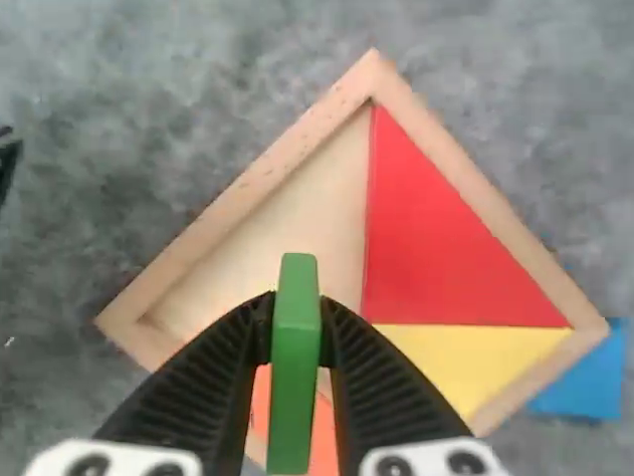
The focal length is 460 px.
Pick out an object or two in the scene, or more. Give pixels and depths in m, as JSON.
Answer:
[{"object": "square wooden tray", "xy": [257, 175], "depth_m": 0.140}, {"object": "red triangle", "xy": [426, 237], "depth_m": 0.144}, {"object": "yellow triangle", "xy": [466, 360], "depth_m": 0.154}]

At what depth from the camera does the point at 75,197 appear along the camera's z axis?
5.65 inches

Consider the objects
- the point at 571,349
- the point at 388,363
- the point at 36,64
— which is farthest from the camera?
the point at 571,349

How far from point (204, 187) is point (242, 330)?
0.187 feet

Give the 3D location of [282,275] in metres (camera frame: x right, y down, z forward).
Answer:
(-0.009, 0.010, 0.123)

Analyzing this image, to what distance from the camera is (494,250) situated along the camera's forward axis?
146 mm

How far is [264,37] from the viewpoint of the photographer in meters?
0.137

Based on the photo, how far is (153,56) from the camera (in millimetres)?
137

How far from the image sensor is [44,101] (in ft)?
0.450

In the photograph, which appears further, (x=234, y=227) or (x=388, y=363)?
(x=234, y=227)

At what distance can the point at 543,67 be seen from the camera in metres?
0.143

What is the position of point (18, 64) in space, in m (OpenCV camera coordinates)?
(-0.090, -0.052, 0.135)

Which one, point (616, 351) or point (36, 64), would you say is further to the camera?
point (616, 351)

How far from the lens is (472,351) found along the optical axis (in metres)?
0.154

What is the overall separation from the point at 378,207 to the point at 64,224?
0.100 metres

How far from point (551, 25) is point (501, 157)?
0.042m

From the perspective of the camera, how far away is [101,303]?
0.151m

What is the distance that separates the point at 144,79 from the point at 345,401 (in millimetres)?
110
